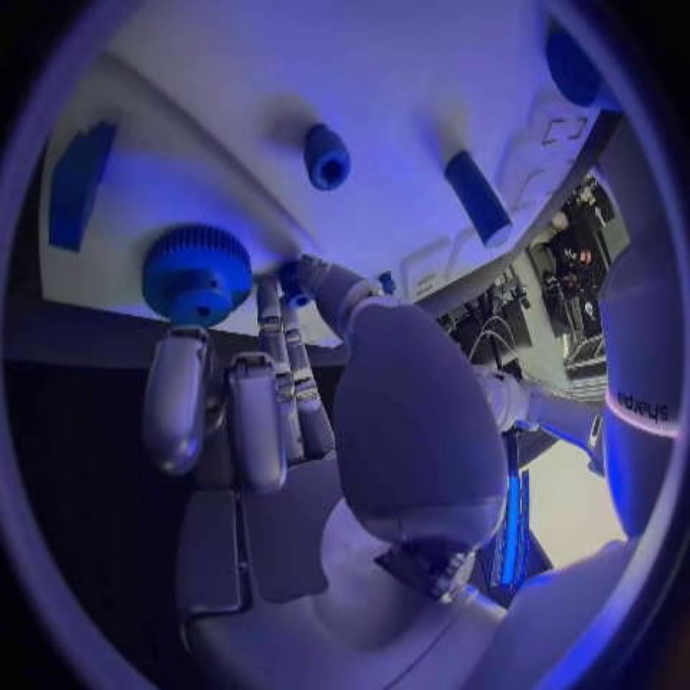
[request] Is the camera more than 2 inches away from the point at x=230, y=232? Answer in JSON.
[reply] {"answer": true}
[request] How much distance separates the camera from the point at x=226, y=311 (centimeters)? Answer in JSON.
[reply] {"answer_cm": 9.7}
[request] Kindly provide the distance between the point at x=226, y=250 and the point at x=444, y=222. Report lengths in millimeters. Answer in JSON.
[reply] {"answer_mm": 164}
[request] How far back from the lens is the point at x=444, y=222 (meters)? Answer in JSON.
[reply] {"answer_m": 0.140}
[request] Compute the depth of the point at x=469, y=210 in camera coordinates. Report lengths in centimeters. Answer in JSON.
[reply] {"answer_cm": 7.2}
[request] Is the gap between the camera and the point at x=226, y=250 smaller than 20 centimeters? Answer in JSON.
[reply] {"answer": true}
